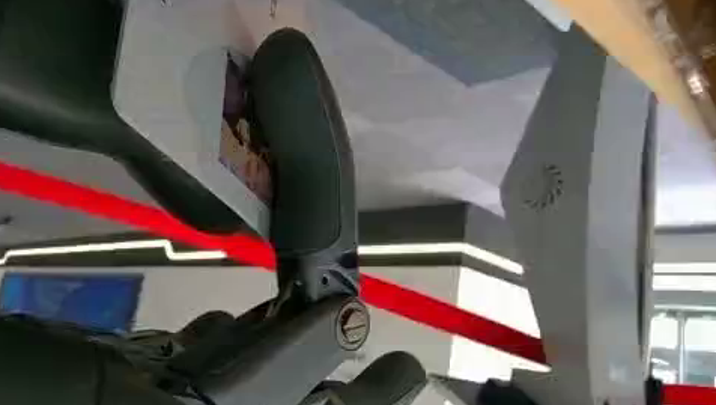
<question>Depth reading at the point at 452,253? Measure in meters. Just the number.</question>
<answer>3.33</answer>
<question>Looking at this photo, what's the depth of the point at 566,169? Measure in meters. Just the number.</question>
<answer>1.31</answer>
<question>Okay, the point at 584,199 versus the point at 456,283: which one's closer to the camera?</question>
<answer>point at 584,199</answer>
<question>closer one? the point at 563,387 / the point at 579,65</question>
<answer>point at 563,387</answer>
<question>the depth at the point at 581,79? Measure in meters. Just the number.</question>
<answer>1.35</answer>
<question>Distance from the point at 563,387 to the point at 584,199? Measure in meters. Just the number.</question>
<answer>0.35</answer>
